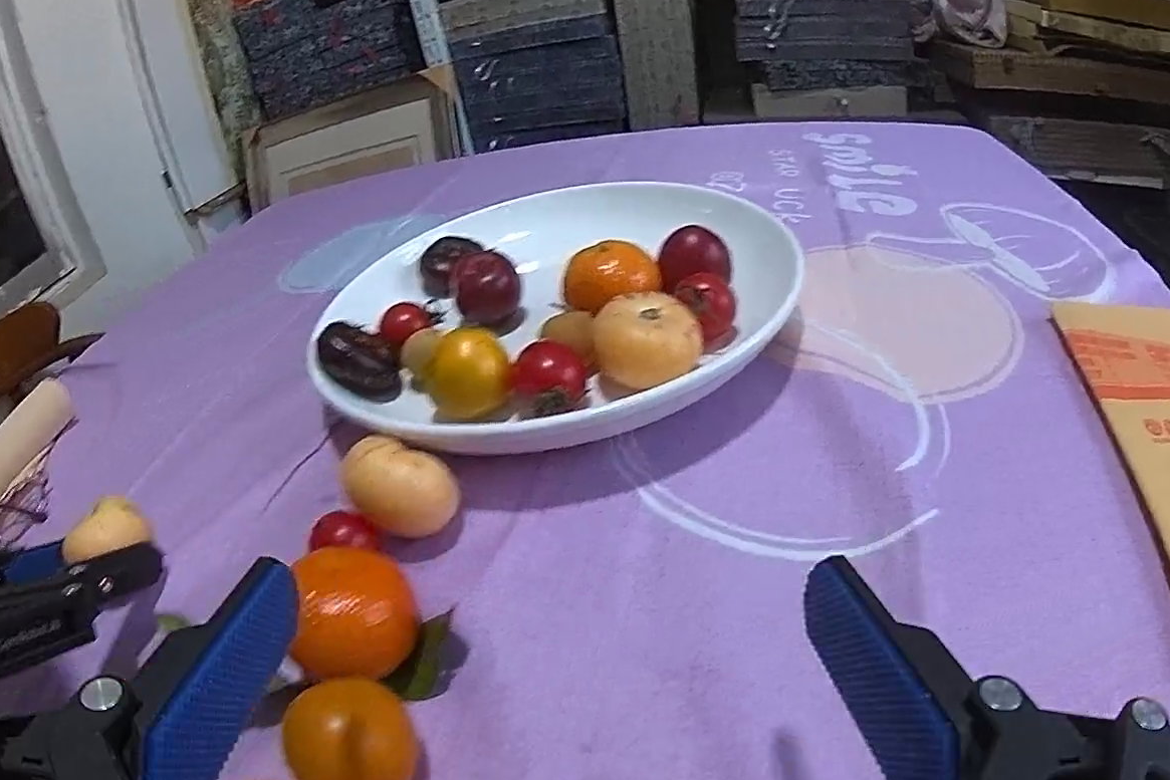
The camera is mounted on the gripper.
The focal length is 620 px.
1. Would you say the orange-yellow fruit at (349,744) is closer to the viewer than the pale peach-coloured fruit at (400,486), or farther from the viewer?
closer
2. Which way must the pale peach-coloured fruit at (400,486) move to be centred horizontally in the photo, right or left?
right
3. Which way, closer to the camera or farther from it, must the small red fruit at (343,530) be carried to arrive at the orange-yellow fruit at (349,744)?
closer
